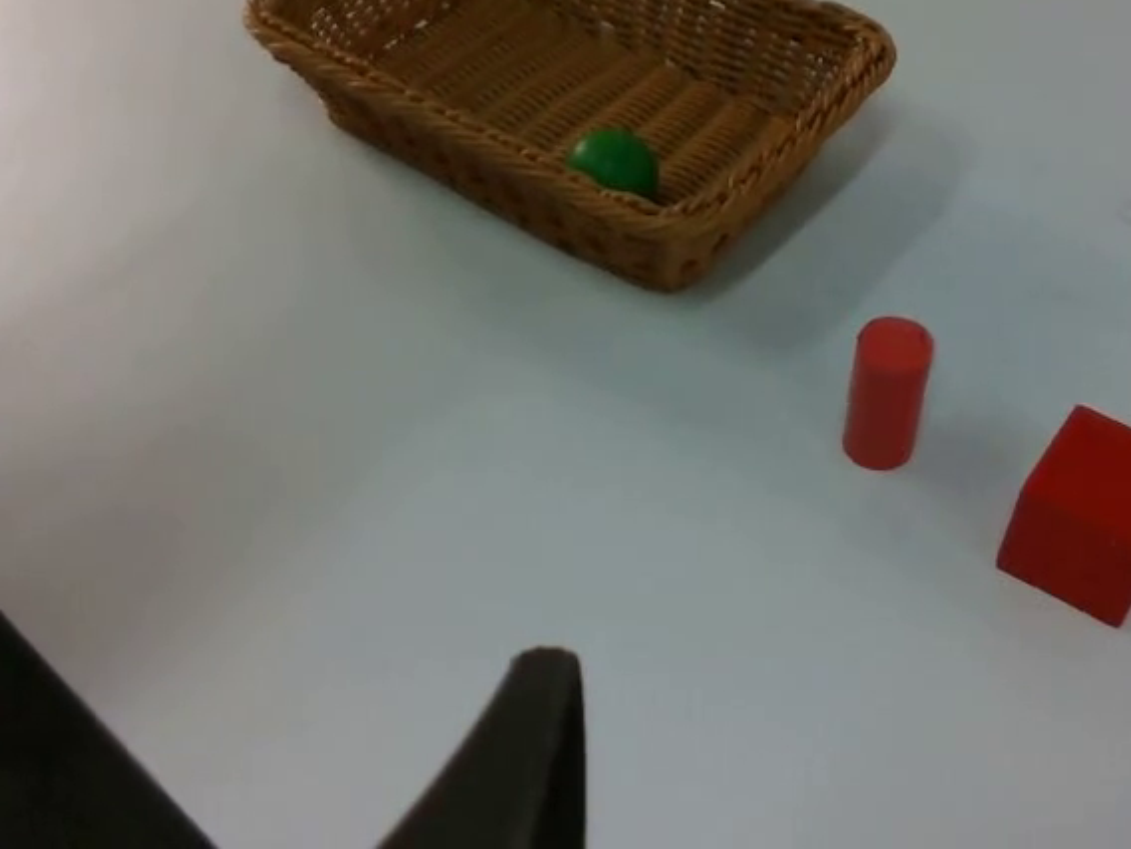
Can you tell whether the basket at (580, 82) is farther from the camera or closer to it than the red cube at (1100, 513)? Farther
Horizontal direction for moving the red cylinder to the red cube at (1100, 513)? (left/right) Right
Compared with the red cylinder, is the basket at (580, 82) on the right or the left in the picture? Left
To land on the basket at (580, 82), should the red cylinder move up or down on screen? Up
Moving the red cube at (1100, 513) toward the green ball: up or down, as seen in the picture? Up
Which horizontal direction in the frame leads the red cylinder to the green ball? Left
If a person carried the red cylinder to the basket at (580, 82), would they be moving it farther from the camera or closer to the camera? Farther
